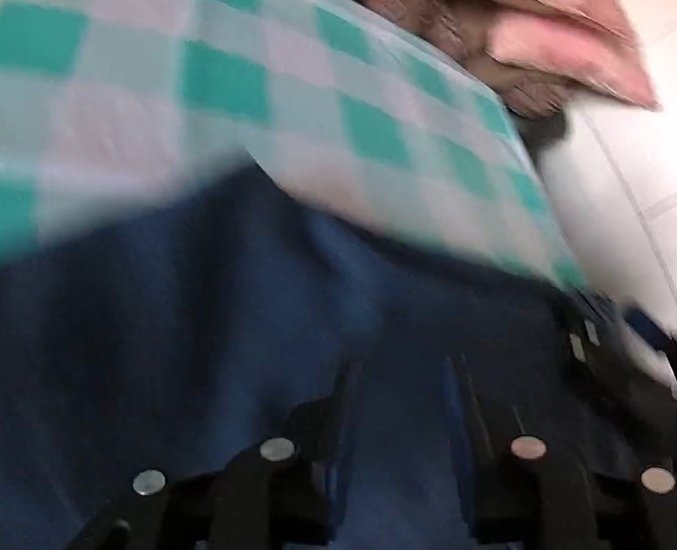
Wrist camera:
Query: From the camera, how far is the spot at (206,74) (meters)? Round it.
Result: roughly 0.21 m
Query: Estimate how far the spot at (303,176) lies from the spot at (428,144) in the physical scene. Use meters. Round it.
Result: roughly 0.15 m
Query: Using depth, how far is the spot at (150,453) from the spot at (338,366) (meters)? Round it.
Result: roughly 0.08 m
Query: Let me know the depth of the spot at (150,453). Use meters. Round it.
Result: roughly 0.11 m
